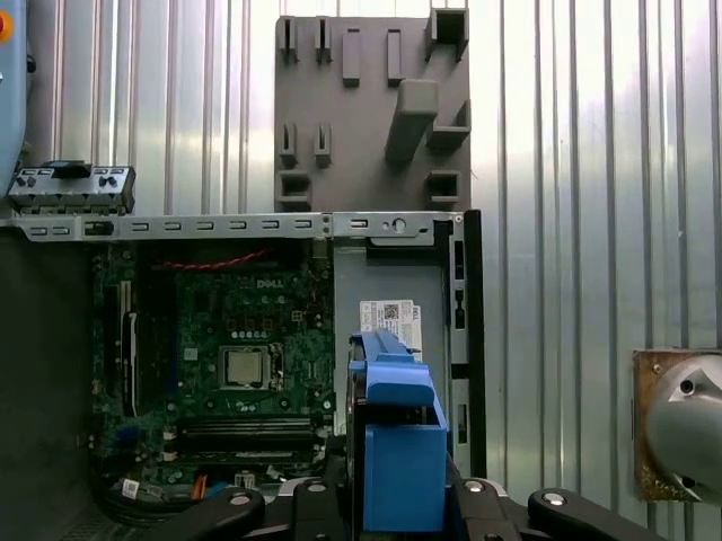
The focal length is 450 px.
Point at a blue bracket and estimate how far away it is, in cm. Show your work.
Pixel: (404, 455)
Opposite edges: (366, 434), (446, 428)
Span in pixels = √((446 − 366)² + (434 − 428)²) = 80 px
True span ≈ 2.0 cm
Distance = focal length × true span / span in pixels = 450 × 2.0 / 80 = 11.2 cm
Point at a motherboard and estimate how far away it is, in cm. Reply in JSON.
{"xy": [214, 361], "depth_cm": 44.8}
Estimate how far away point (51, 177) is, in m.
0.342
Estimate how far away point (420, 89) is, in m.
0.333
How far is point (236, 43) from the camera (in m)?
0.479
